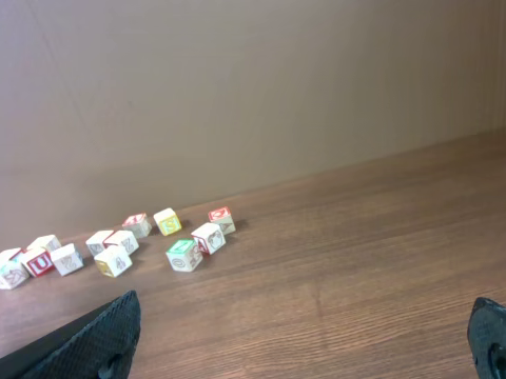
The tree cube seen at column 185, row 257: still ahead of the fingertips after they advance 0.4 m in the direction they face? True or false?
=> False.
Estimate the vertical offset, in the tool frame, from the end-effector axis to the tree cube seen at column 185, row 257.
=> You'd move 0.186 m down.
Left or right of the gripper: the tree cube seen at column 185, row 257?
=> That's left.
